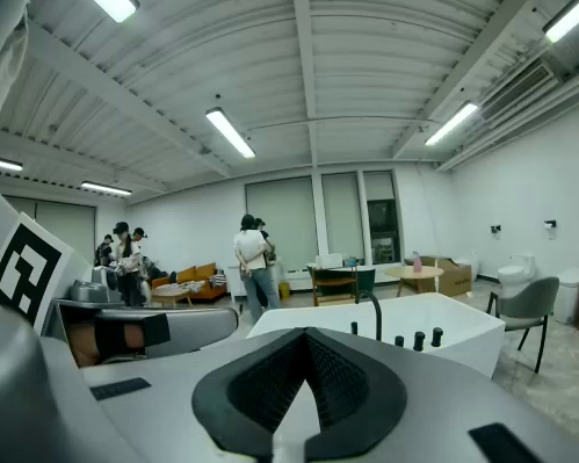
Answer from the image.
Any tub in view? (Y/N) Y
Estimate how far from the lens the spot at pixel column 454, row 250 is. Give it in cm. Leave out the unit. 277
